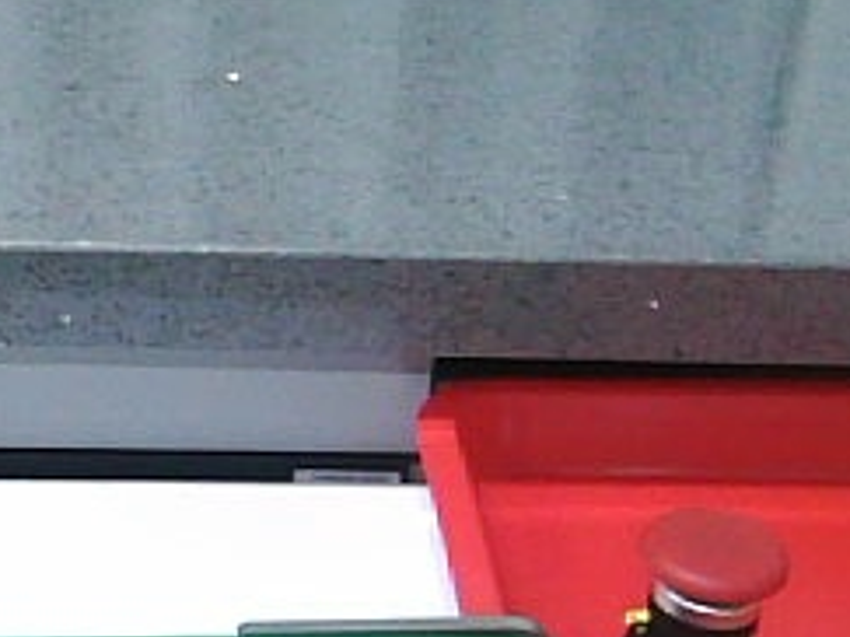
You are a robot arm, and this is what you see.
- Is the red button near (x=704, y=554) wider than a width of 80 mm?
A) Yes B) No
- B
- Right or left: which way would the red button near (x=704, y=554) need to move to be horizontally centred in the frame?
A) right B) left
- B
